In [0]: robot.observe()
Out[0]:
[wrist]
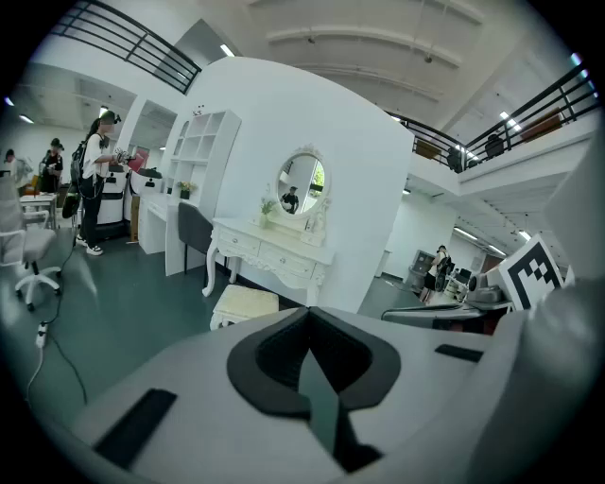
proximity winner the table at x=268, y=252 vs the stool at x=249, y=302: the stool
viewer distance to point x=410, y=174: 212.2 cm
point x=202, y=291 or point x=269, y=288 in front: point x=202, y=291
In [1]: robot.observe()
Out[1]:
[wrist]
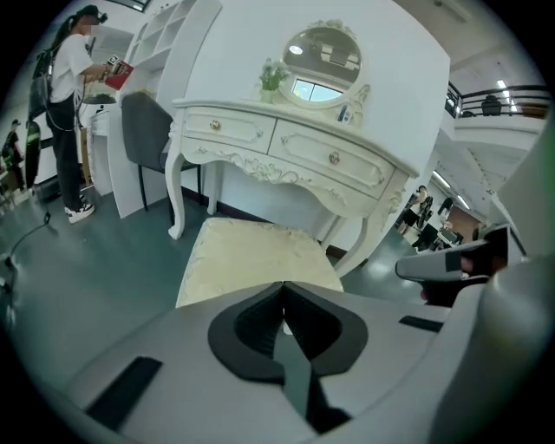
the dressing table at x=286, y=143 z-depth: 36.3 cm
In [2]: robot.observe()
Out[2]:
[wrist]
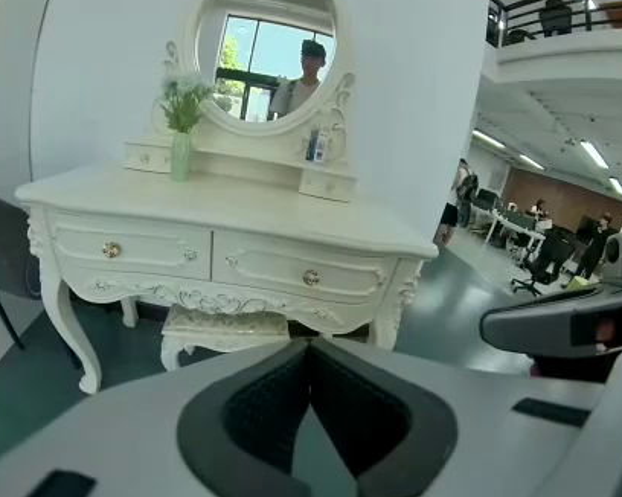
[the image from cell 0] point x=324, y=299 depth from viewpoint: 128.7 cm
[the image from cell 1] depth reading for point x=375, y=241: 40.8 cm
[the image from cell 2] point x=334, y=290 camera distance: 47.4 cm
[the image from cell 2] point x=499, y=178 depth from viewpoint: 463.7 cm
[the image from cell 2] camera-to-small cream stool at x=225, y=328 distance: 58.2 cm
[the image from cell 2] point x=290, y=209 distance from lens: 51.3 cm
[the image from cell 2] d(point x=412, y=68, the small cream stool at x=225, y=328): 105.5 cm
